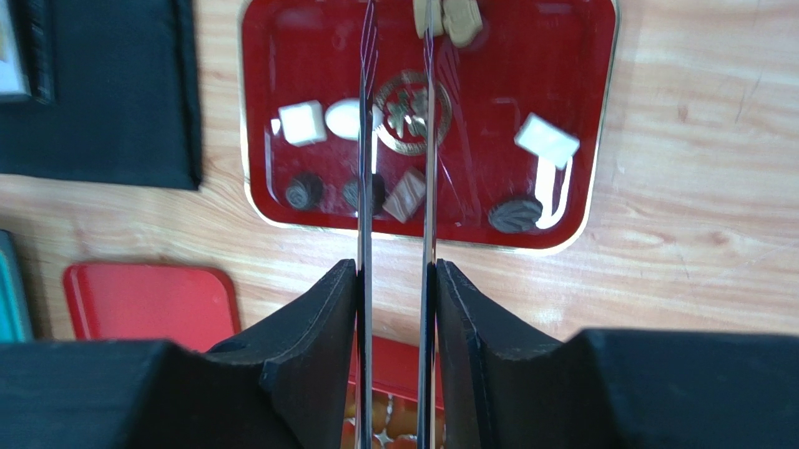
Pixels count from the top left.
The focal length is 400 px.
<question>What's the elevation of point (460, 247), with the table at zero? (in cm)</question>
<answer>0.0 cm</answer>
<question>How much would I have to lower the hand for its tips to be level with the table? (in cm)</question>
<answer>15.0 cm</answer>
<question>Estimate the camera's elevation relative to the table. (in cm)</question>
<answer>28.6 cm</answer>
